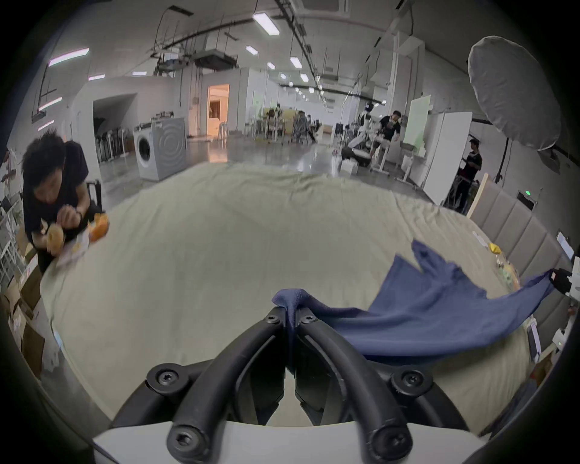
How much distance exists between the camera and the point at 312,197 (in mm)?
641

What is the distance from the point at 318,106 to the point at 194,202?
23.762ft

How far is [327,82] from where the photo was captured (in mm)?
5152

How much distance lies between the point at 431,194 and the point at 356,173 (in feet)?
5.077

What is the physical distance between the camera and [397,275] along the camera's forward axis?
0.350 m

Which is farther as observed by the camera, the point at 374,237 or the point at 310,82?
the point at 310,82

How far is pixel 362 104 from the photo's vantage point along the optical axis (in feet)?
16.747

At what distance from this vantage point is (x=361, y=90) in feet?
16.070

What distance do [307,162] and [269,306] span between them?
135.43 inches

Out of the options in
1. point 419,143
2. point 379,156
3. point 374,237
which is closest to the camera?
point 374,237

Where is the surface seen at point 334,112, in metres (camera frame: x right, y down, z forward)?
(1.755, -4.777, 5.600)

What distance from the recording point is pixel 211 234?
0.402 m

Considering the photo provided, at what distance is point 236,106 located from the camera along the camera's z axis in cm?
535.1

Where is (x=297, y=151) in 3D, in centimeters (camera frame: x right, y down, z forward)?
(19.3, -210.3, 412.1)

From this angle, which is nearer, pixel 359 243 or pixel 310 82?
pixel 359 243

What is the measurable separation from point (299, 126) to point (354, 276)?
6367 millimetres

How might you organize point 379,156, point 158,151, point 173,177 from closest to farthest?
point 173,177 → point 158,151 → point 379,156

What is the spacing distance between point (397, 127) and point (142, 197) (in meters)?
4.894

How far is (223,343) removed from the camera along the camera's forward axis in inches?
8.15

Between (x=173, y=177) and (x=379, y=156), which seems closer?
(x=173, y=177)

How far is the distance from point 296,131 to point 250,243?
6.297m

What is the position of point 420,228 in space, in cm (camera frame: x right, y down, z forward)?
(52.9, -1.8, 56.9)

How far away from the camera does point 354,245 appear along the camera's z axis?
434 mm
